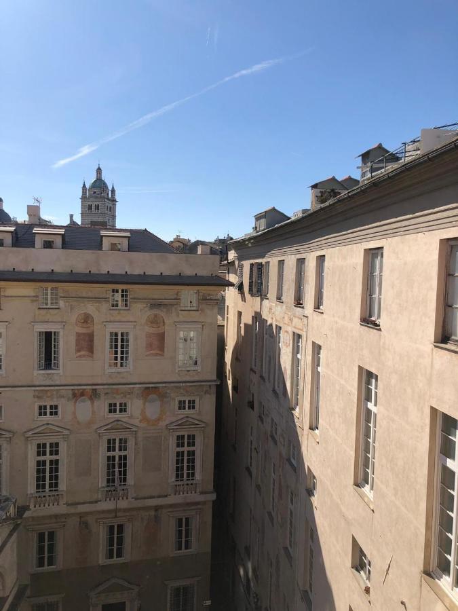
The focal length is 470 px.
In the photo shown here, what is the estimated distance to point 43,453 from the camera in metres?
25.5

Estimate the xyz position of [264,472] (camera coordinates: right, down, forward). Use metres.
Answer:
(1.89, 8.80, 24.77)

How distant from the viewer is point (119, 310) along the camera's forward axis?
26.0 metres

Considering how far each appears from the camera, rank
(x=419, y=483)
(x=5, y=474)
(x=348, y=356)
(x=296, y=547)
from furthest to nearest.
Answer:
1. (x=5, y=474)
2. (x=296, y=547)
3. (x=348, y=356)
4. (x=419, y=483)

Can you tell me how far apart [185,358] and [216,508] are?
16.4m

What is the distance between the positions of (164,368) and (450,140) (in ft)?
69.1

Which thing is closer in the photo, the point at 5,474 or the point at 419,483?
the point at 419,483

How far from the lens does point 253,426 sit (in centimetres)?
2791

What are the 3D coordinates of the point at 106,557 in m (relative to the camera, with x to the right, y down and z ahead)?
(-6.90, 14.12, 26.44)

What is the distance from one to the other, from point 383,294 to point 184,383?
17.3m

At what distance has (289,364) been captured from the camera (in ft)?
67.1

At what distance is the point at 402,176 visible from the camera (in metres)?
10.0

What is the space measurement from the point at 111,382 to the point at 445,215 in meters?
20.9

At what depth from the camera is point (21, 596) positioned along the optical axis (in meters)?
23.9

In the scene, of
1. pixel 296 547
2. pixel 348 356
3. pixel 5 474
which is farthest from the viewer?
pixel 5 474

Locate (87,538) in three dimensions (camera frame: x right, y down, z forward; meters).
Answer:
(-7.80, 12.89, 26.02)

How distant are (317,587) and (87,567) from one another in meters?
15.8

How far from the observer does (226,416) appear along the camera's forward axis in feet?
122

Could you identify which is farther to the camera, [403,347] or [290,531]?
[290,531]

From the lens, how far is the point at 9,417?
81.7 feet

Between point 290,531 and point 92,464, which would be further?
point 92,464

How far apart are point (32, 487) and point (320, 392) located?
17.8 metres

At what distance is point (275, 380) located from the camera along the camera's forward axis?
23062 millimetres
